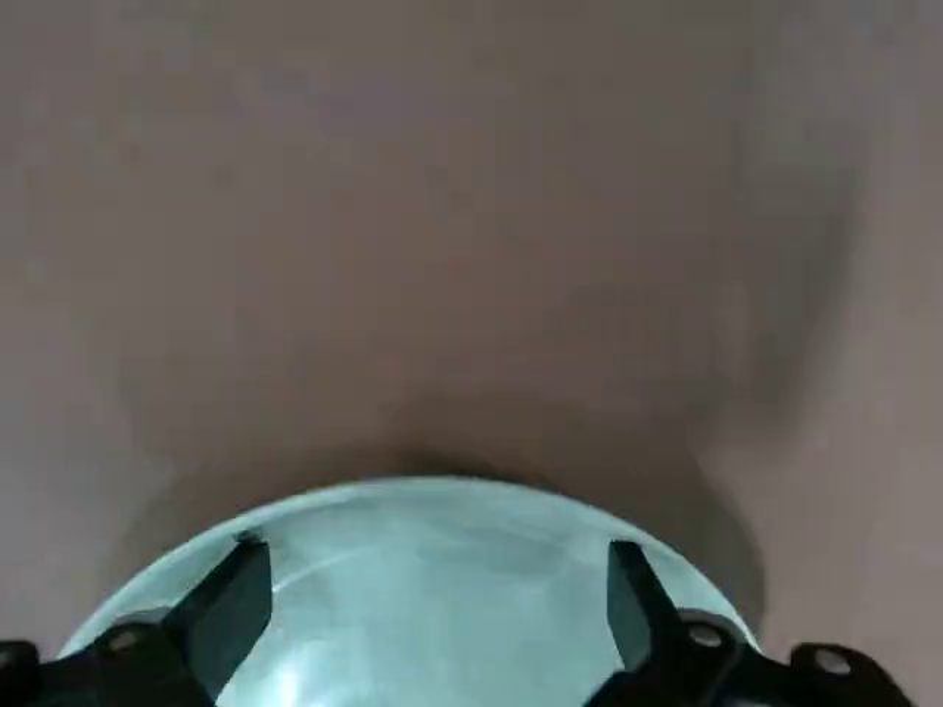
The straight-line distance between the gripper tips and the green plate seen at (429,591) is 1.2 centimetres.
